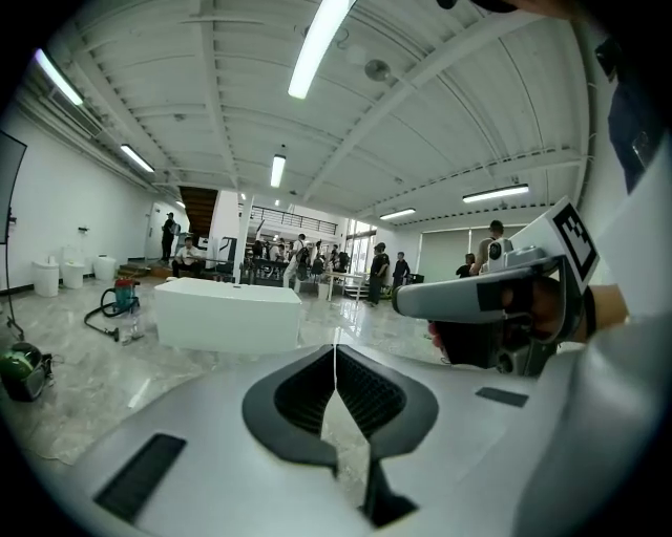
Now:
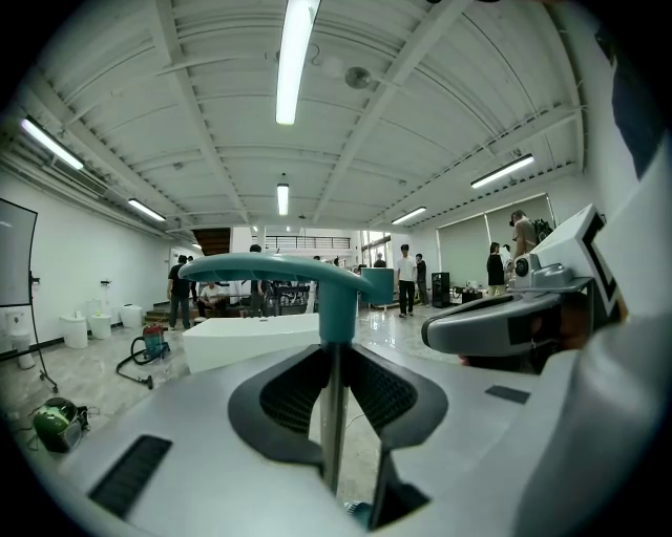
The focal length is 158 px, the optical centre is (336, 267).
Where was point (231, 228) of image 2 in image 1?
[219, 191]
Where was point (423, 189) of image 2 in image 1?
[416, 191]
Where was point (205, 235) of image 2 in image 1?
[191, 194]
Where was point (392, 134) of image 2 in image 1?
[398, 132]
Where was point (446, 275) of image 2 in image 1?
[421, 278]
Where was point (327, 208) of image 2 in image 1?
[319, 189]
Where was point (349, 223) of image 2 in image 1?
[338, 209]
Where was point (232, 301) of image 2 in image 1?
[208, 266]
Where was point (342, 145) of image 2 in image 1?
[348, 130]
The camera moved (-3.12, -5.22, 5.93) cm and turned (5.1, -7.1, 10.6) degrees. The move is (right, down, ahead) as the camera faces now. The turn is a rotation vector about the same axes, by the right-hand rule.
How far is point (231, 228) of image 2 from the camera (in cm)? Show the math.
Match in image 1: (219, 191)
Lens distortion: too large to triangulate
Depth by eye ≈ 428.2 cm
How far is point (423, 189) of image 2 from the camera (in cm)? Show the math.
Match in image 1: (416, 191)
Lens distortion: too large to triangulate
Depth by eye ≈ 308.7 cm
